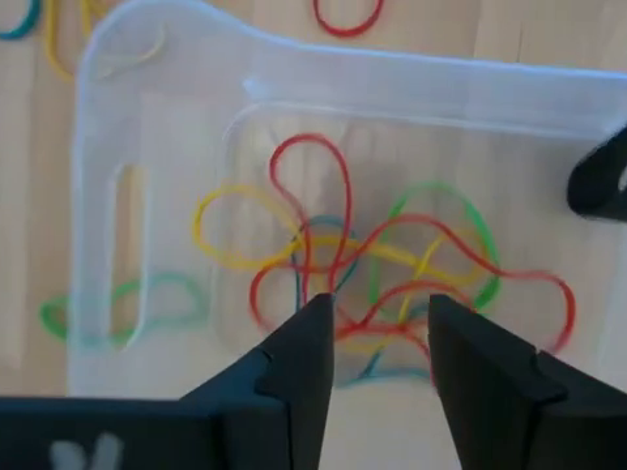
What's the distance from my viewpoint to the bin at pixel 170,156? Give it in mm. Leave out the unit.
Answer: 187
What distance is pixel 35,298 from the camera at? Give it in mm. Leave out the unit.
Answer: 200
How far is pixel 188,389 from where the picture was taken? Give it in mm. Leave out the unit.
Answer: 198
